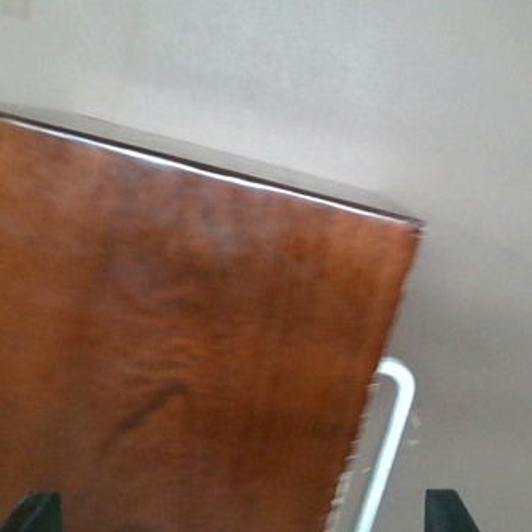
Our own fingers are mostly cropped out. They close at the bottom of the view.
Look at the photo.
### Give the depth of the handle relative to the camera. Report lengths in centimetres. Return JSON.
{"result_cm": 55.1}

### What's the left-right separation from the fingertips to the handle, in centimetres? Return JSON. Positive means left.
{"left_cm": -11.4}

